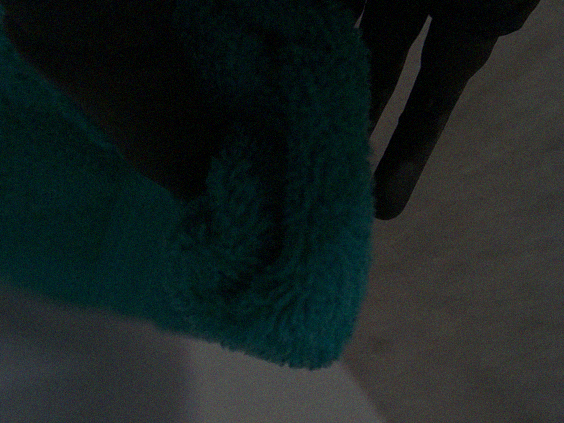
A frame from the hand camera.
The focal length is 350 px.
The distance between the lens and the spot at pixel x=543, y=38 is 529mm.
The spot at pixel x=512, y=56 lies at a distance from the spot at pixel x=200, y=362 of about 622mm.
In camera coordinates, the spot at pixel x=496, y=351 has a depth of 476mm.
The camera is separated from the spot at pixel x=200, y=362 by 290mm.
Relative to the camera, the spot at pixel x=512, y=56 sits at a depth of 542mm.
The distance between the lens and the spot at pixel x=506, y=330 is 477mm.
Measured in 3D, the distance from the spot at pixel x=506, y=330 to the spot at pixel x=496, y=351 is 32mm.
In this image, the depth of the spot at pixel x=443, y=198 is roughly 542mm.
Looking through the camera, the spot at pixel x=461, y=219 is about 526mm away.
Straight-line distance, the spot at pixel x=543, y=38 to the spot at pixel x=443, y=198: 287mm.
